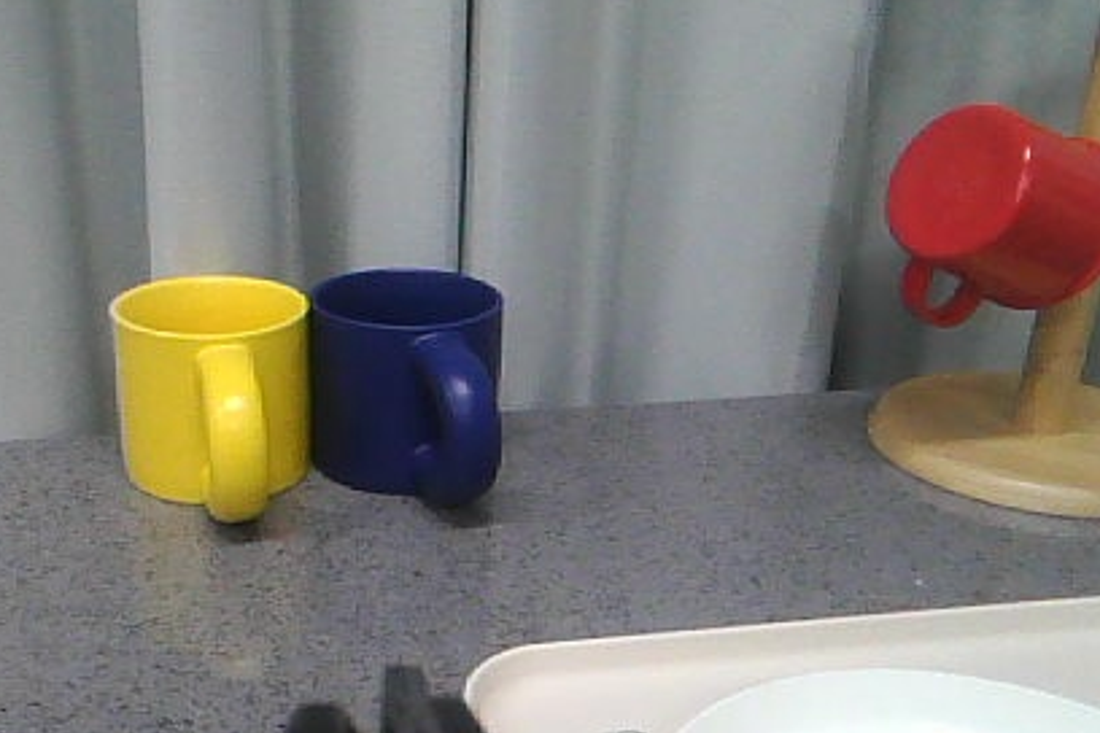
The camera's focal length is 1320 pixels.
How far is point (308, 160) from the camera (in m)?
0.647
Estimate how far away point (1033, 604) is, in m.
0.485
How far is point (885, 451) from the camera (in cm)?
62.9
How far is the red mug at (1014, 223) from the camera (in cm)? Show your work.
Real size ≈ 8.7 cm
Opposite edges: (992, 107), (1030, 308)
Size in the image = √((1030 − 992)² + (308 − 107)²) = 205 px
Distance = focal length × real size ÷ size in the image = 1320 × 8.7 ÷ 205 = 56.0 cm
